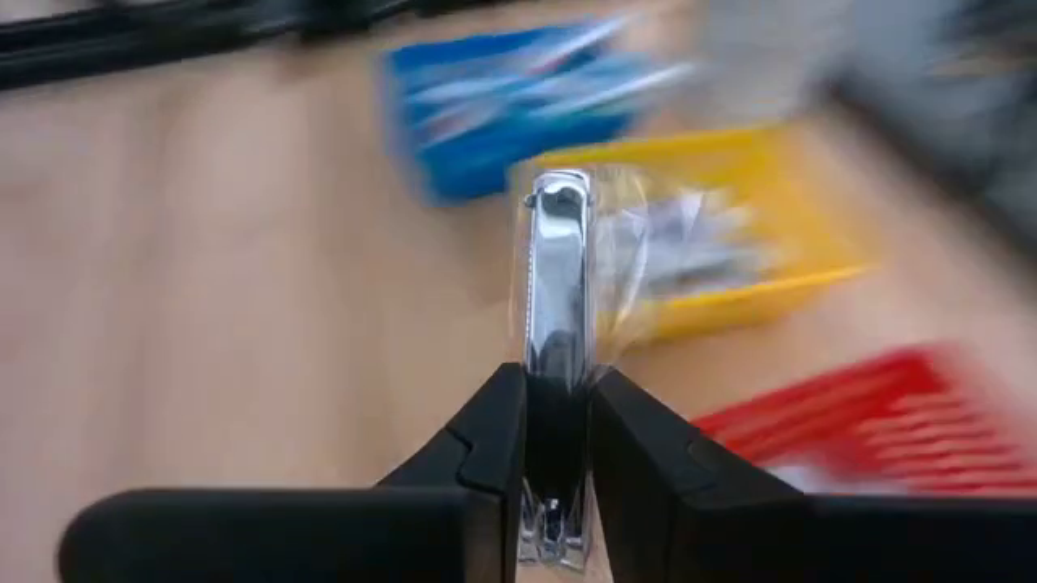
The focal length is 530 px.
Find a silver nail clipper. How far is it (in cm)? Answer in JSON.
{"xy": [559, 310], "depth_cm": 10.1}
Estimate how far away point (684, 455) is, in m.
0.067
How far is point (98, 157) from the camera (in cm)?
38.0
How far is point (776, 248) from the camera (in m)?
0.301
